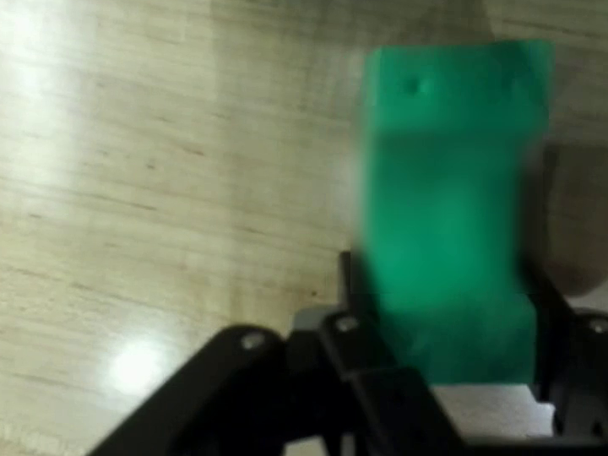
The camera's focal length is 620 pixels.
[INFO] the green curved block located at (452, 210)_width: 35 millimeters
[INFO] the green curved block located at (452, 210) maximum length: 72 millimeters
[INFO] range the light wooden tabletop located at (39, 260) to the green curved block located at (452, 210): 133 millimeters
